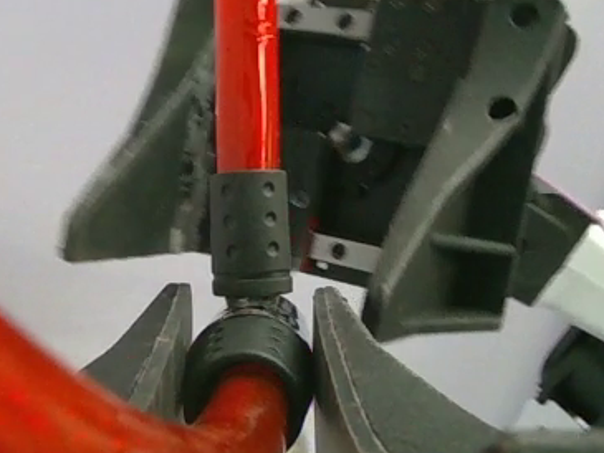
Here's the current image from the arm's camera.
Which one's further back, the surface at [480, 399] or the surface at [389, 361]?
the surface at [480, 399]
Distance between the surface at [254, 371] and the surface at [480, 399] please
32 inches
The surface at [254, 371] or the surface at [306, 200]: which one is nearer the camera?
the surface at [254, 371]
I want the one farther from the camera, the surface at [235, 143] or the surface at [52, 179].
the surface at [52, 179]
